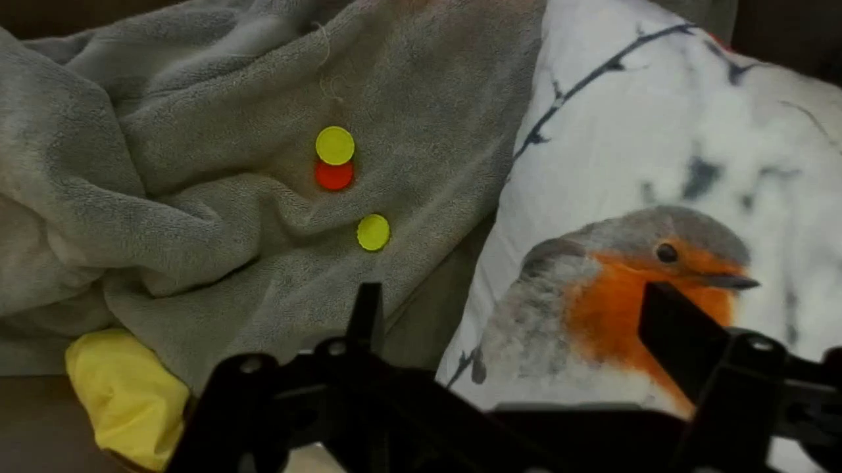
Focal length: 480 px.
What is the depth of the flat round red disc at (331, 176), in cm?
41.7
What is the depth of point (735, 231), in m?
0.228
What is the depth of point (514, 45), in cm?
36.8
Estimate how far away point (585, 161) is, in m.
0.255
